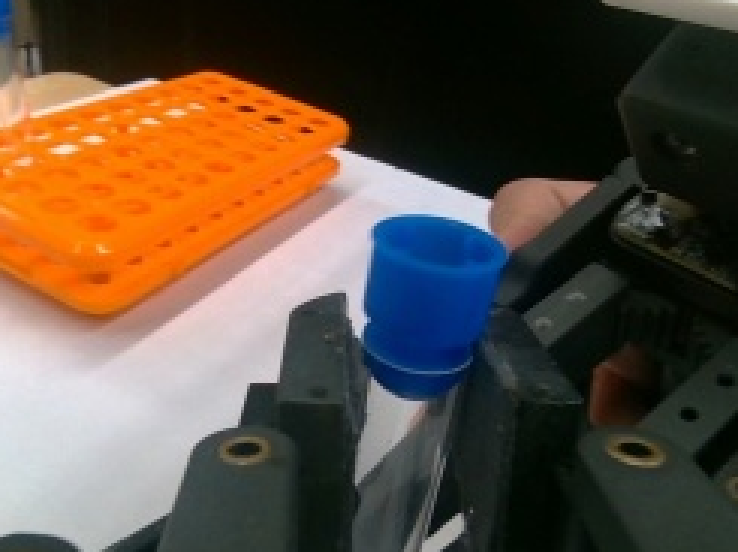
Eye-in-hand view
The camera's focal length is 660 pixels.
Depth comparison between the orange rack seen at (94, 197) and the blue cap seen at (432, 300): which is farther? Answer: the orange rack
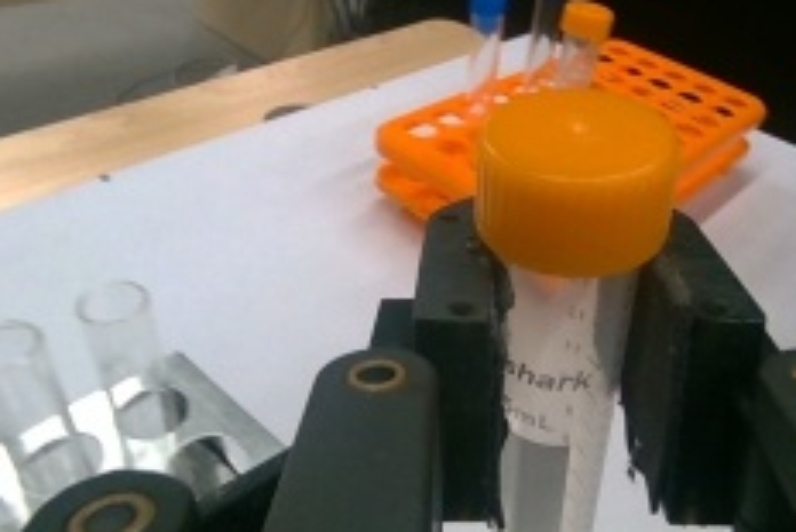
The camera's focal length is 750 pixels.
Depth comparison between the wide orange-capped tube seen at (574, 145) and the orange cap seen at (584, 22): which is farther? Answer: the orange cap
